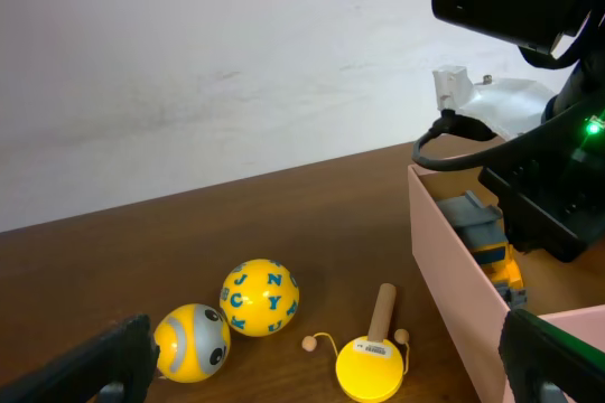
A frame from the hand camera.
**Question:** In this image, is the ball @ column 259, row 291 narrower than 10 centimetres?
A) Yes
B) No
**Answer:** A)

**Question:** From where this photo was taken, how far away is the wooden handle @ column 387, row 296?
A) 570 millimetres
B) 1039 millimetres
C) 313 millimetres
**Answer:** C)

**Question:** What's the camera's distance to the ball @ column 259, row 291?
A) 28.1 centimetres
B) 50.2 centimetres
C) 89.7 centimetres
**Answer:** A)

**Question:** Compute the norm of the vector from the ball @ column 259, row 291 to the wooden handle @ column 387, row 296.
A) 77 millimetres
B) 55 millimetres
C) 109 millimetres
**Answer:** C)

